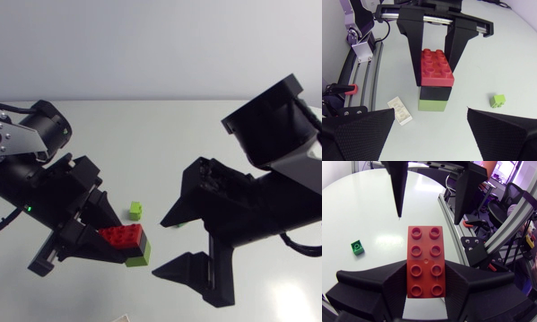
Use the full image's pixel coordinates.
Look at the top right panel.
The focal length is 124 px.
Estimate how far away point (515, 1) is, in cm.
62.8
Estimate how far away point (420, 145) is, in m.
0.246
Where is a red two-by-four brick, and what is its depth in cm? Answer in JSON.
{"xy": [437, 68], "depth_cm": 12.8}
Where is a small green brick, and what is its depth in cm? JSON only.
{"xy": [498, 101], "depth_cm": 26.5}
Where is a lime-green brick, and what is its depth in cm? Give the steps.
Pixel: (433, 103)
Endpoints: (418, 105), (445, 106)
Apparent size = √((445 - 418)² + (106 - 105)²) = 27 px
True size ≈ 3.1 cm
Depth = focal length × true size / apparent size = 124 × 3.1 / 27 = 14.2 cm
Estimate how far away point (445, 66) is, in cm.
13.0
